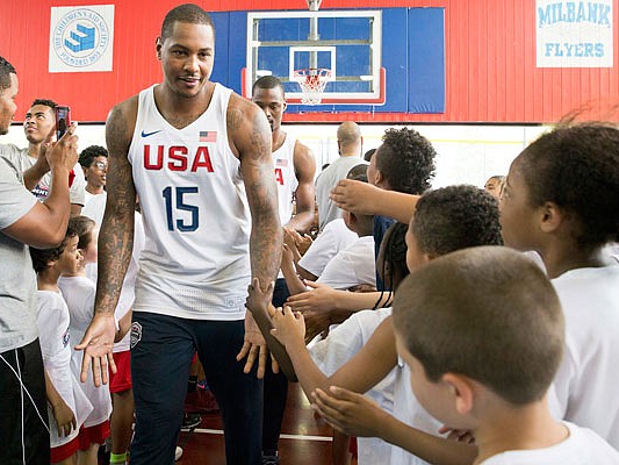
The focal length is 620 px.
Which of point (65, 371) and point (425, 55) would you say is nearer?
point (65, 371)

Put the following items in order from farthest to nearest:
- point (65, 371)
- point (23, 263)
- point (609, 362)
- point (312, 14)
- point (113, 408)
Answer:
point (312, 14) → point (113, 408) → point (65, 371) → point (23, 263) → point (609, 362)

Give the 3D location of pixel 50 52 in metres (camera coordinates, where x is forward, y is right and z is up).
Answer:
(11.40, -4.81, 3.33)

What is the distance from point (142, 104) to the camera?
7.95 ft

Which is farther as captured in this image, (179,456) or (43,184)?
(43,184)

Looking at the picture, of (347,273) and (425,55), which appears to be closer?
(347,273)

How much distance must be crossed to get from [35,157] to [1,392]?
3153mm

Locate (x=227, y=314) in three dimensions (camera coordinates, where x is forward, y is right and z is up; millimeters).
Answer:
(2353, -314, -312)

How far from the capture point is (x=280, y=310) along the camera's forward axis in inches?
77.4

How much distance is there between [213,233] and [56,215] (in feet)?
1.90

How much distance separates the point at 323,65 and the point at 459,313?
9.37 m

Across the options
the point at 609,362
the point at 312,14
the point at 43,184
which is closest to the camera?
the point at 609,362

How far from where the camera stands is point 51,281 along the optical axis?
2.87 meters

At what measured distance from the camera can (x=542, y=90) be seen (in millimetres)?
10478

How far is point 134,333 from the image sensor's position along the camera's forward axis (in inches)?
91.4

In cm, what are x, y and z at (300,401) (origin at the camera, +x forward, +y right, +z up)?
(491, -7, -134)

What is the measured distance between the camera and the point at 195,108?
240 cm

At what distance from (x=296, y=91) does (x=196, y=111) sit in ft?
26.6

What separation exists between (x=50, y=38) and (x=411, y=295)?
12.0 meters

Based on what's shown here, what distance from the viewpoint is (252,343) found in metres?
2.24

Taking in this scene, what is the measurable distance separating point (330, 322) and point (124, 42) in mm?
10337

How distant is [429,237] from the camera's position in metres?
1.64

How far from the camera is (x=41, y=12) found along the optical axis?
11.5 meters
